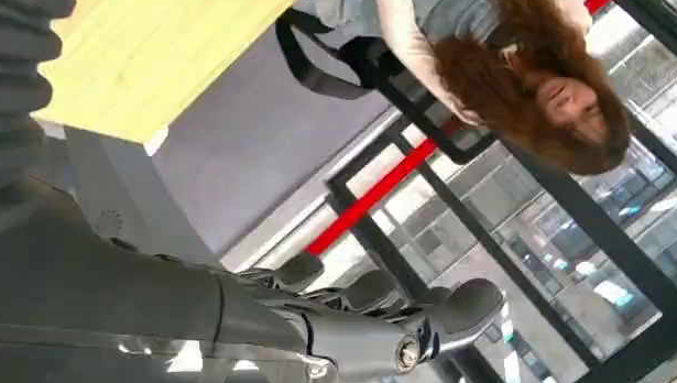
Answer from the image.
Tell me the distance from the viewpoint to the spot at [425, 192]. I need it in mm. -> 3590mm
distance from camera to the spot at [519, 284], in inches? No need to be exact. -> 123in
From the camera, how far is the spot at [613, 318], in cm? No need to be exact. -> 285cm
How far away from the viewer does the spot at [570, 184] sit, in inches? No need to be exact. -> 115in
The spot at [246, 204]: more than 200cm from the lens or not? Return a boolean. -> true
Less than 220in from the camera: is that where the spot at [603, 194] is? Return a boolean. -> true
